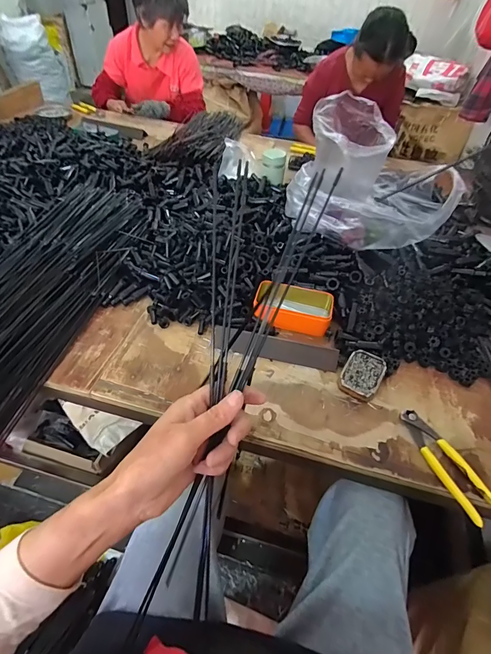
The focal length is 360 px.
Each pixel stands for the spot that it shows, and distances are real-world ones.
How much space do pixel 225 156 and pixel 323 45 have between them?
1.77m

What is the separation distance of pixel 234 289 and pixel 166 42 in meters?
1.18

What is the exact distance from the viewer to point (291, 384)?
1.920 feet

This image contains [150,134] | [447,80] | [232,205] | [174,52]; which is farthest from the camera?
[447,80]

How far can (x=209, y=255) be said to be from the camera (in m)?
0.70

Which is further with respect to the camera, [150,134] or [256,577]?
[150,134]

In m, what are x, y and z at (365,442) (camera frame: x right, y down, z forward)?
(0.175, 0.170, 0.522)

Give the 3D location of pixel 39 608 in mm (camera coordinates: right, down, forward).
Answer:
(-170, 232, 294)

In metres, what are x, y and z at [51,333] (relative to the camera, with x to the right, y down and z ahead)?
(-0.326, 0.012, 0.599)

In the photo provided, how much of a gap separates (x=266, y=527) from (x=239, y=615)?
0.22m

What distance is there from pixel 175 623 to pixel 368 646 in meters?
0.24

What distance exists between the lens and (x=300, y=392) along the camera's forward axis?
1.888 feet

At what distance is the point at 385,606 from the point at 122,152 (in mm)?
1145

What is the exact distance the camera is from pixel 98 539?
0.28m

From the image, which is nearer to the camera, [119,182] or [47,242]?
[47,242]

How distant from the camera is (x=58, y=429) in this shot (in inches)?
42.44

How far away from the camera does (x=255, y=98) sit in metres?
2.13

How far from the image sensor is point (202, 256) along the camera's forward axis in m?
0.70

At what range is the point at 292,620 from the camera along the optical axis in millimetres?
482

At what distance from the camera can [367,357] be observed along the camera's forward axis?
24.10 inches

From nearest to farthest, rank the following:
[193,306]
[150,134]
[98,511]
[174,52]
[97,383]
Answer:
[98,511], [97,383], [193,306], [150,134], [174,52]

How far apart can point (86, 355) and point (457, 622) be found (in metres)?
0.73

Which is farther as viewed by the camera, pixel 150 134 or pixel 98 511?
pixel 150 134
